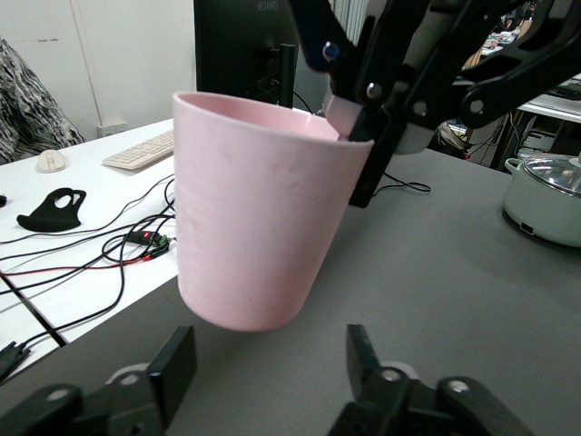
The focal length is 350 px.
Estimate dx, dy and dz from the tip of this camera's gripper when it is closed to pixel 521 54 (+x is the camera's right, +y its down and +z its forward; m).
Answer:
(0.122, -0.144, 0.006)

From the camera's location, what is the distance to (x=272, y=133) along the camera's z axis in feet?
0.356

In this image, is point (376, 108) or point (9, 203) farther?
point (9, 203)

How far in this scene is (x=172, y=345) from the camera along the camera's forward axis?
0.136 m

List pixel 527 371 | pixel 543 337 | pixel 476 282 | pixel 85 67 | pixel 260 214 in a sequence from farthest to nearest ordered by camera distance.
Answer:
pixel 85 67 > pixel 476 282 > pixel 543 337 > pixel 527 371 > pixel 260 214

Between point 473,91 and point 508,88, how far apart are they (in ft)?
0.055

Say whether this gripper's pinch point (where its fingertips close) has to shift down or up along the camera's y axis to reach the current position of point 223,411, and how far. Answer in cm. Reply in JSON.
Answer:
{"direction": "down", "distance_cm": 18.8}

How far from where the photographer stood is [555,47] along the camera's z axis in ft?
0.520

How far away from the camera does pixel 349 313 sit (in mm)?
608

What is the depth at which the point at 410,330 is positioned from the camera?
588 millimetres

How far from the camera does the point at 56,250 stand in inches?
27.31

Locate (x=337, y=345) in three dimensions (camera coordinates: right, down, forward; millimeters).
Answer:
(69, 196, 555)

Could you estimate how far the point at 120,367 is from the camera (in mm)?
499

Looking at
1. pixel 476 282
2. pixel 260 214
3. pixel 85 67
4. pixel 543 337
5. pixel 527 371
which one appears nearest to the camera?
pixel 260 214

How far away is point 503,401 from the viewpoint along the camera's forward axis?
496mm

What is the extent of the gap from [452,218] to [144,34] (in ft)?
7.117

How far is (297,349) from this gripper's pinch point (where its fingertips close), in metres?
0.405

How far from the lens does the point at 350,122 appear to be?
148 mm

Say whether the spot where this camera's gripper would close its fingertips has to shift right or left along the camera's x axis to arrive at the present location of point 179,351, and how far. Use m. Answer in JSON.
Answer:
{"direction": "left", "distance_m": 0.034}

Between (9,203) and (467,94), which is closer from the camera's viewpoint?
(467,94)

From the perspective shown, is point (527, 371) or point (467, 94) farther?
point (527, 371)

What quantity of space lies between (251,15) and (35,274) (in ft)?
2.330

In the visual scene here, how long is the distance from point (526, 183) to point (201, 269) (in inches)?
35.50

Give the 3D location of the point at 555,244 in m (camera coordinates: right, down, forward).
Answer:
(0.614, 0.054, 0.818)

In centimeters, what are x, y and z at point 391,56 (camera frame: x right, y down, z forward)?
(4.4, -7.3, 15.6)

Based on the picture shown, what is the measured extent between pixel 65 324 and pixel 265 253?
1.873ft

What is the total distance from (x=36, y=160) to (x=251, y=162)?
1.140 meters
